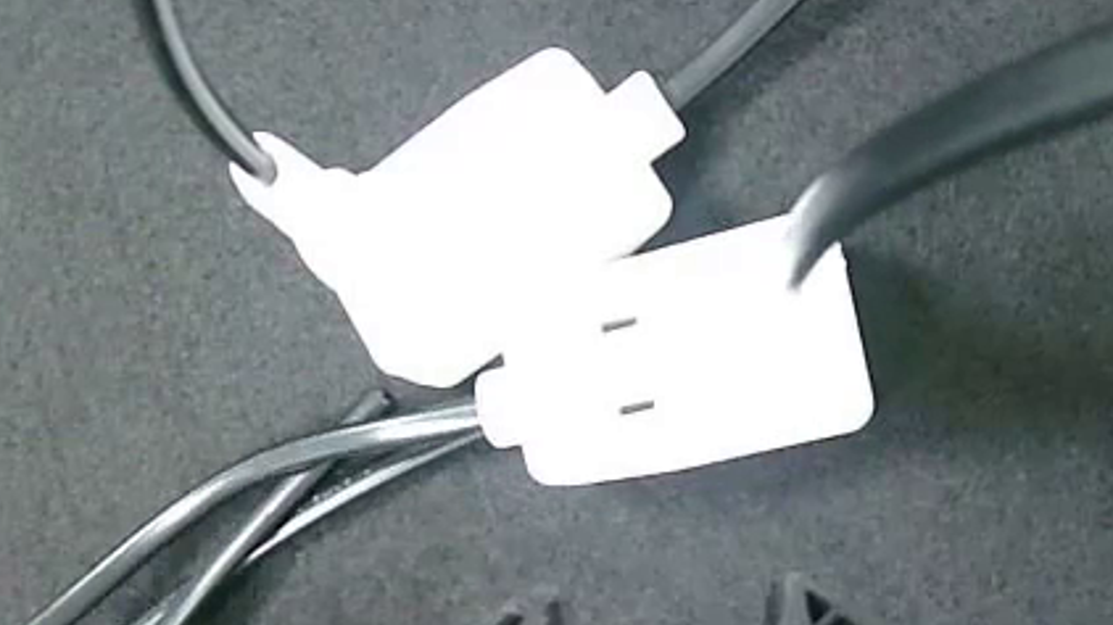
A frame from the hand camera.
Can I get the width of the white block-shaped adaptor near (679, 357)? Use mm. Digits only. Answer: 30
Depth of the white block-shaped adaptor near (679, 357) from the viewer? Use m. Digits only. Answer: 0.159
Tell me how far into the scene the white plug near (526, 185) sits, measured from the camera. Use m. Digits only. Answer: 0.172
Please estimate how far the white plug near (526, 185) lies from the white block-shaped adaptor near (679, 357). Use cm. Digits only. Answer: 3.6
